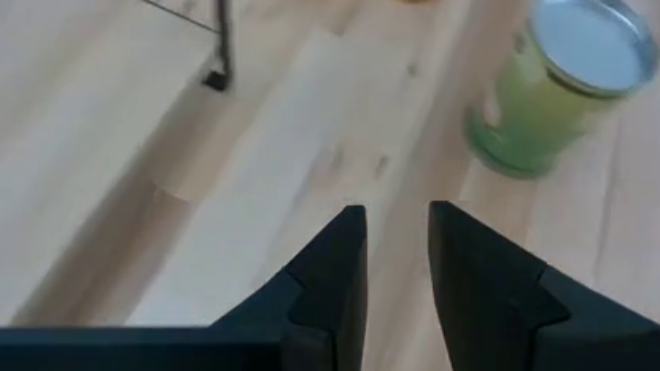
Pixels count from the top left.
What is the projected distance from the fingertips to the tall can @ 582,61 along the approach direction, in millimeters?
Approximately 148 mm

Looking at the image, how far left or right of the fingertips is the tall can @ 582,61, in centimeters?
Right by 10.2 cm

